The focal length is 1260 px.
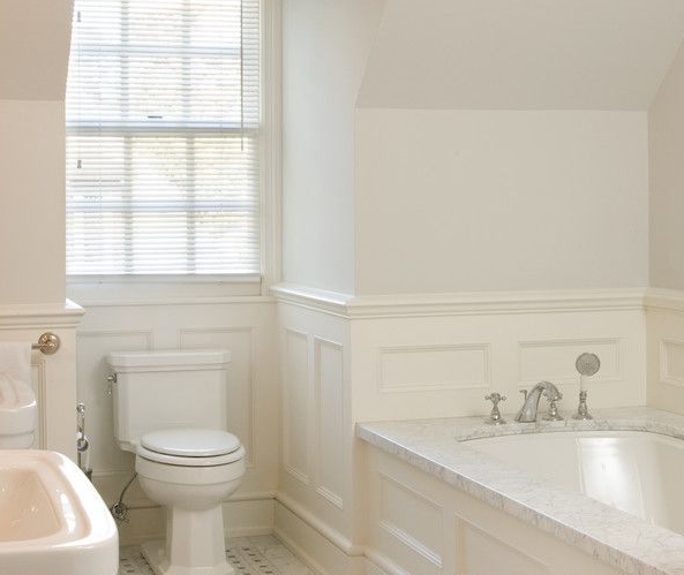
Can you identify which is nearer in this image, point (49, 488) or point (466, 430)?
point (49, 488)

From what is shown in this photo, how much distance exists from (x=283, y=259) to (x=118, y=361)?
0.74 meters

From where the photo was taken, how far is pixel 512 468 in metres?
3.37

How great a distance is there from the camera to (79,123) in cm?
454

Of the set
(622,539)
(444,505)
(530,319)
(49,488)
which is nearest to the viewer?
(49,488)

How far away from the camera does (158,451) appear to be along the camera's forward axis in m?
4.13

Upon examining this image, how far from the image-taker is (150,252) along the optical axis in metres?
4.65

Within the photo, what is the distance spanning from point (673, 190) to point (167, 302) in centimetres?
183

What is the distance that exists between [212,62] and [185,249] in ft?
2.31

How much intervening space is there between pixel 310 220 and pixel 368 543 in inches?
44.1

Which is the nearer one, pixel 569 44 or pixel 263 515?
pixel 569 44

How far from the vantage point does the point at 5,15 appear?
3.54 metres

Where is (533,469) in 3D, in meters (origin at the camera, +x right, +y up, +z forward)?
(0.59, -0.56, 3.92)

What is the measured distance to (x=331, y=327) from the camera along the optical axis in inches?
164

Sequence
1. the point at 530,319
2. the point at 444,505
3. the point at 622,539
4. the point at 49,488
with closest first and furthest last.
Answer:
the point at 49,488, the point at 622,539, the point at 444,505, the point at 530,319

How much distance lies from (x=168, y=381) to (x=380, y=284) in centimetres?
93

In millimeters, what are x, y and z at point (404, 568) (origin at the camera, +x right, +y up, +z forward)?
(183, -828, 3767)

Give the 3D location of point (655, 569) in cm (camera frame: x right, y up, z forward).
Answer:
(61, -55, 249)

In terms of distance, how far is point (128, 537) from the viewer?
4.64 meters

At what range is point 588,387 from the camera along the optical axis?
426 cm

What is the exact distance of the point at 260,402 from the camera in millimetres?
4778

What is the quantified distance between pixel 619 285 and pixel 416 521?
1.17m

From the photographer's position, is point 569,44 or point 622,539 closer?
point 622,539
